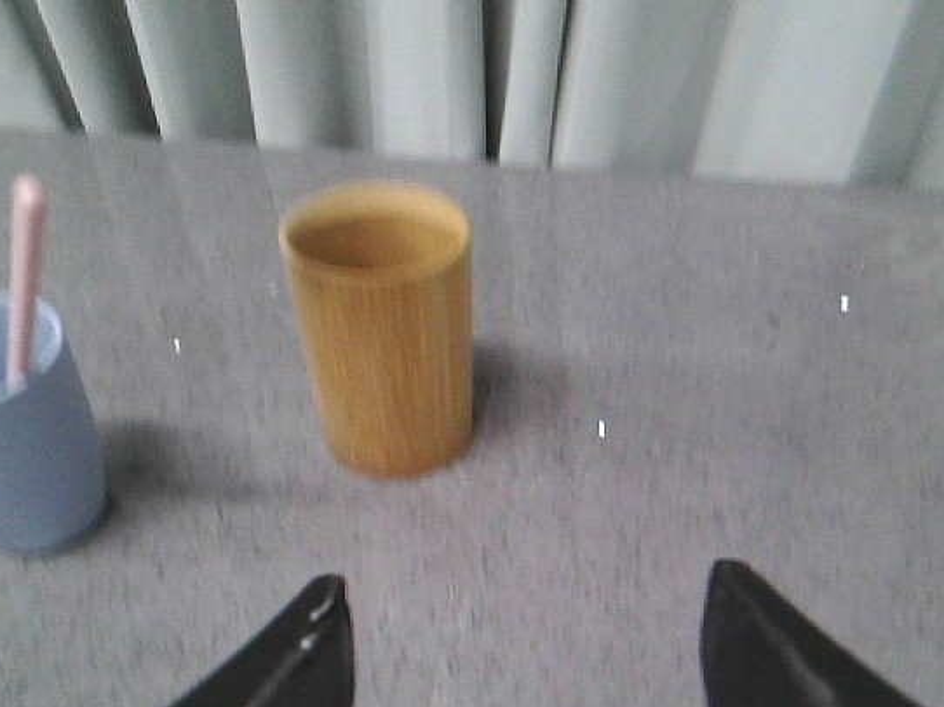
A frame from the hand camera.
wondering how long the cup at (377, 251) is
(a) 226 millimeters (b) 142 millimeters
b
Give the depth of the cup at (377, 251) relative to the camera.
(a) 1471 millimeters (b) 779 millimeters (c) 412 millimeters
c
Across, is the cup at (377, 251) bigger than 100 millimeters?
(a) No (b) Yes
a
